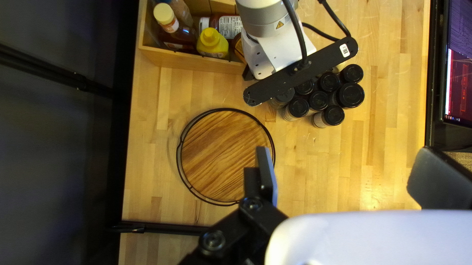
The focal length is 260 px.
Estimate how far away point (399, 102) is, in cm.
66.7
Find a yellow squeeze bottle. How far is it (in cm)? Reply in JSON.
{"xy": [212, 42], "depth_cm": 53.5}
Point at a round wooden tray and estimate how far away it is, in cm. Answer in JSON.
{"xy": [222, 136], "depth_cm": 64.8}
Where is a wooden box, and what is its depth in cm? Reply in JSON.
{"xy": [166, 58], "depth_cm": 60.7}
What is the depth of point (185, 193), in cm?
67.1
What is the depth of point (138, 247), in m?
0.669
